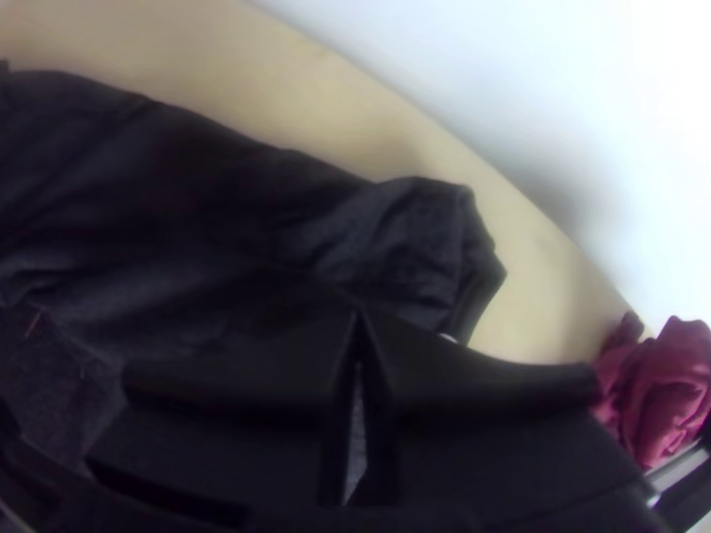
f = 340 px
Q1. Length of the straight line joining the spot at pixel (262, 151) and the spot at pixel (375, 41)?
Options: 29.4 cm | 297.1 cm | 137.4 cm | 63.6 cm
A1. 29.4 cm

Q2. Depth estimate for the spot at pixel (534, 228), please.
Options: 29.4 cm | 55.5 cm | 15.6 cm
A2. 29.4 cm

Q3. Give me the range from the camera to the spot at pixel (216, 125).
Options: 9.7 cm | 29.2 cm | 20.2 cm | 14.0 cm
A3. 20.2 cm

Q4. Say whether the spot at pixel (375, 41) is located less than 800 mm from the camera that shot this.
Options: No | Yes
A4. Yes

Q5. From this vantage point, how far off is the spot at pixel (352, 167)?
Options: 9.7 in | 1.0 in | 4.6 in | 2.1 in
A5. 9.7 in

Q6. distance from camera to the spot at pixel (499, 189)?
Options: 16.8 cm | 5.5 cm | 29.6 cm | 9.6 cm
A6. 29.6 cm

